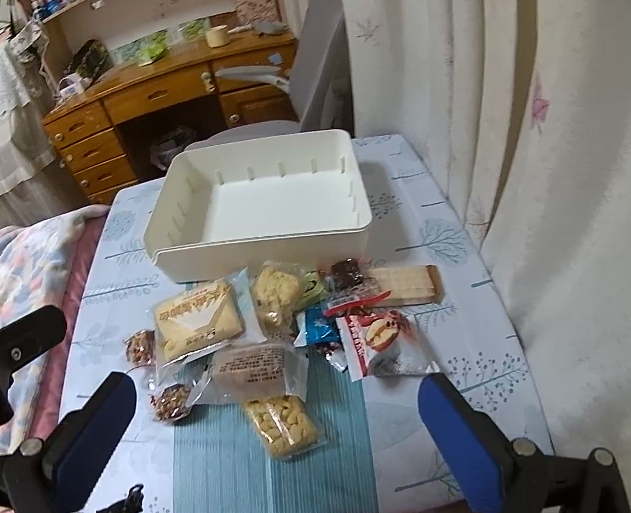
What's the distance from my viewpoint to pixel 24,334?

3.7 inches

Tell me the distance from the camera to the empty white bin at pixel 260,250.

16.7 inches

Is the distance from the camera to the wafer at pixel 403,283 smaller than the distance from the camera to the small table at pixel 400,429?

no

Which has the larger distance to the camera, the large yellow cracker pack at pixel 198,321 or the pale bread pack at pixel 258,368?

the large yellow cracker pack

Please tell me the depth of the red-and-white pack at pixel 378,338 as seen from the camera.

13.4 inches

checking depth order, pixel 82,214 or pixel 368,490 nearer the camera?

pixel 368,490

